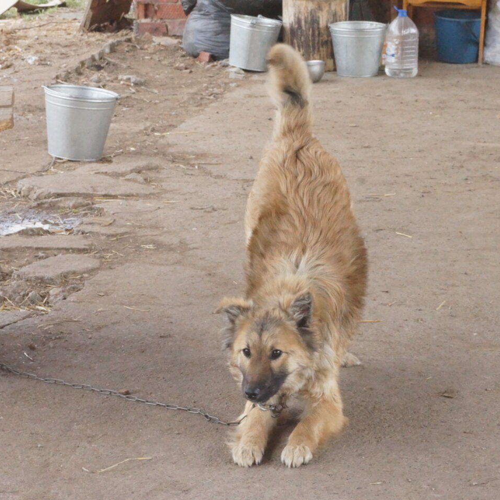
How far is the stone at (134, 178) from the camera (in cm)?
739.5
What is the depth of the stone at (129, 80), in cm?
1110.9
